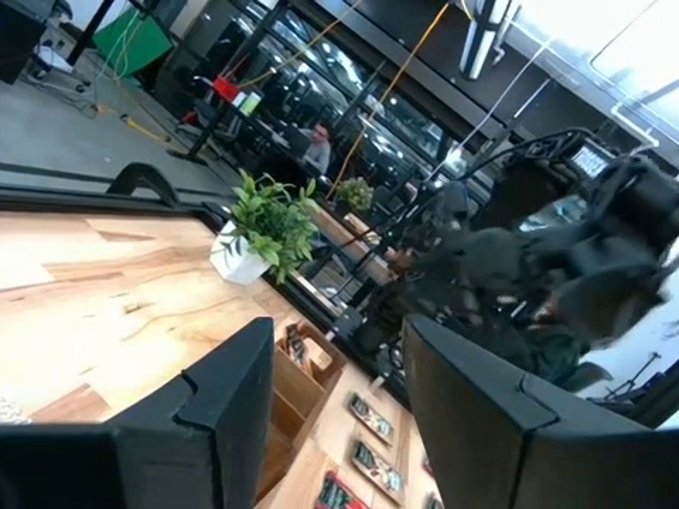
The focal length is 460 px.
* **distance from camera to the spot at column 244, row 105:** 365.2 centimetres
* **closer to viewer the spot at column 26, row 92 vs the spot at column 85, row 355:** the spot at column 85, row 355
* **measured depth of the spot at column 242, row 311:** 61.0 centimetres
